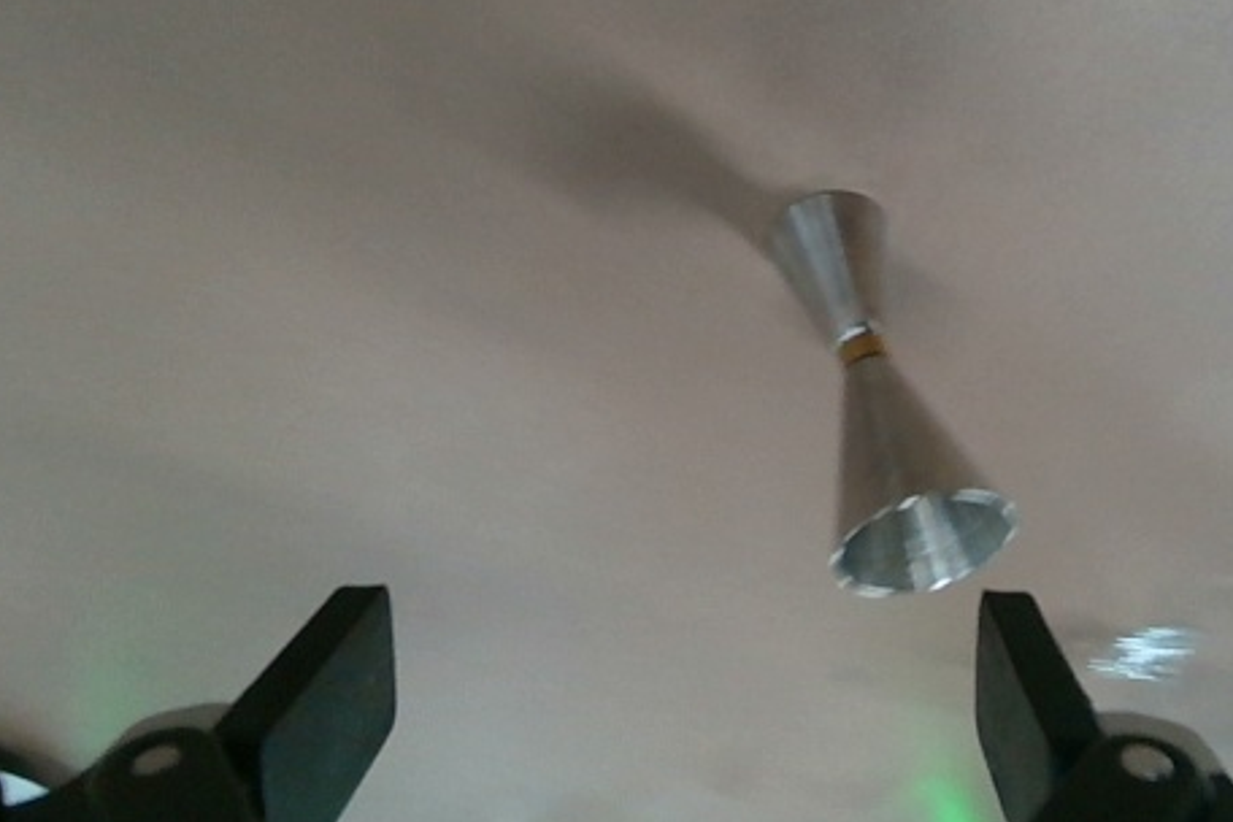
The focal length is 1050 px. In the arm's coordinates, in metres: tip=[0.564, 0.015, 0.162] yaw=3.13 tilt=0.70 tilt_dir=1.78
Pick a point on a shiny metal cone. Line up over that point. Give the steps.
Shiny metal cone: pixel (917, 512)
Spot straight below the gripper: (594, 71)
Error right in the image: about 0.067 m
Error up in the image: about -0.078 m
Image right, in the arm's axes = (cos(yaw), sin(yaw)) = (cos(3.13), sin(3.13)) = (-1.000, 0.012)
Image up, in the arm's axes = (-sin(yaw), cos(yaw)) = (-0.012, -1.000)
Move = error right * image right + error up * image up = 0.067 * (-1.000, 0.012) + (-0.078) * (-0.012, -1.000) = (-0.066, 0.079) m
Target = tip + move = (0.564, 0.015) + (-0.066, 0.079) = (0.498, 0.094) m
Length of the move = sqrt((-0.066)^2 + 0.079^2) = 0.103 m
Lined up before the move (within 0.02 m)? 0.103 >= 0.02, so no
